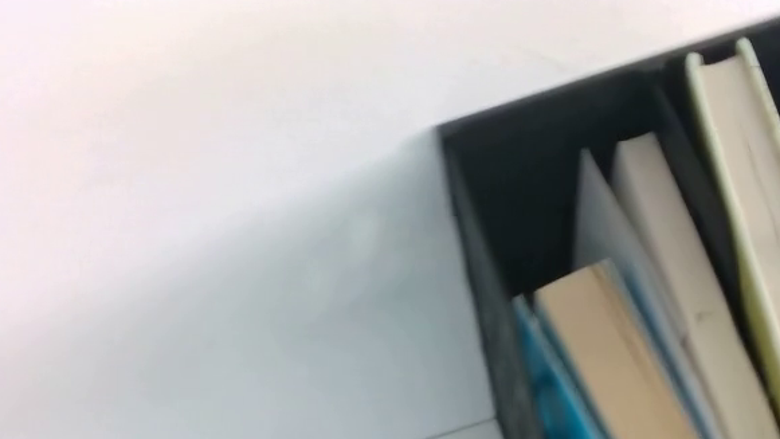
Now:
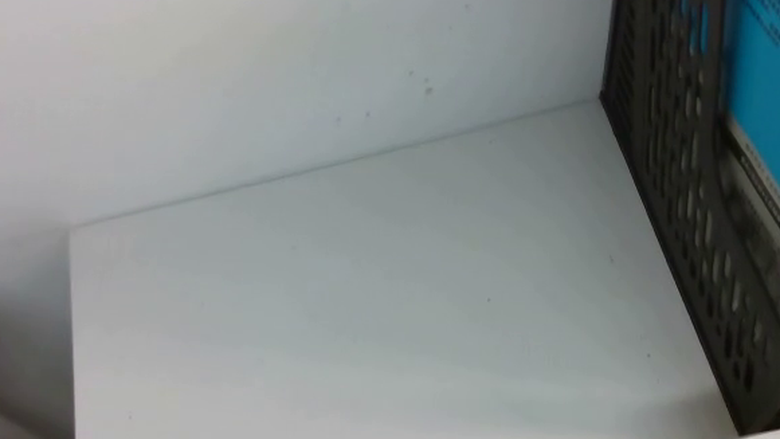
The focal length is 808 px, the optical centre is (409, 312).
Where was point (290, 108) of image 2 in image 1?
out of view
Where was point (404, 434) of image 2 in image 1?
out of view
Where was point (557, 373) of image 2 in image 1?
out of view
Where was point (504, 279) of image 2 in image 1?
out of view
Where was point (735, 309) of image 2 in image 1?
out of view
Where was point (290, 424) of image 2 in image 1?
out of view
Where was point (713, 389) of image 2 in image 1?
out of view
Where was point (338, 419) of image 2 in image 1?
out of view
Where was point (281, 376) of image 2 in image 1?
out of view
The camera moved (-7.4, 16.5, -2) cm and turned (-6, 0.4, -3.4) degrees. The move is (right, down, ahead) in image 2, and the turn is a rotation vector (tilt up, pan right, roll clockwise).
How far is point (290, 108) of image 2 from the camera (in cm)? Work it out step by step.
In image 1: out of view, so can't triangulate
Depth ≈ 51.9 cm
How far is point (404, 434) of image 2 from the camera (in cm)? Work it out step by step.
In image 1: out of view, so can't triangulate
Depth ≈ 49.7 cm
